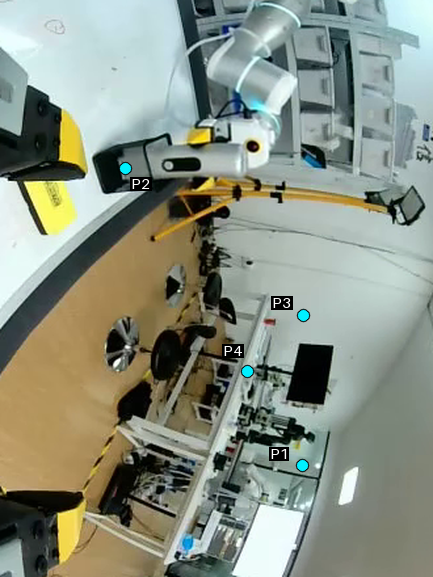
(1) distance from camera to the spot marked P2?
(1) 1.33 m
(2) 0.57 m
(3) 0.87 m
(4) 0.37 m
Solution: (4) 0.37 m
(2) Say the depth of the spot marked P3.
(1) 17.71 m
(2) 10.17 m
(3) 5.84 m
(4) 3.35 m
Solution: (4) 3.35 m
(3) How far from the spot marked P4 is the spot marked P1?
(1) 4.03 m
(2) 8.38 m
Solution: (1) 4.03 m
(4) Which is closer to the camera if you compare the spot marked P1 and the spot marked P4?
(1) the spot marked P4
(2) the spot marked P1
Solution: (1) the spot marked P4
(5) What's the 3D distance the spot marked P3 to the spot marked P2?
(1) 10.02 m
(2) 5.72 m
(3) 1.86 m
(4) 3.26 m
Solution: (4) 3.26 m
